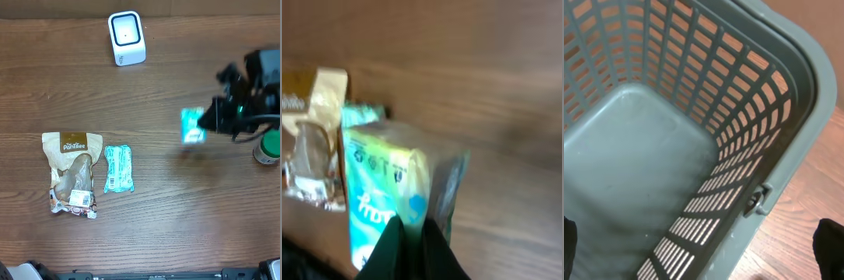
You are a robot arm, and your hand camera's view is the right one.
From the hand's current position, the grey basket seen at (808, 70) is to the right.
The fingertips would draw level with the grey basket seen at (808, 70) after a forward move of 6 in.
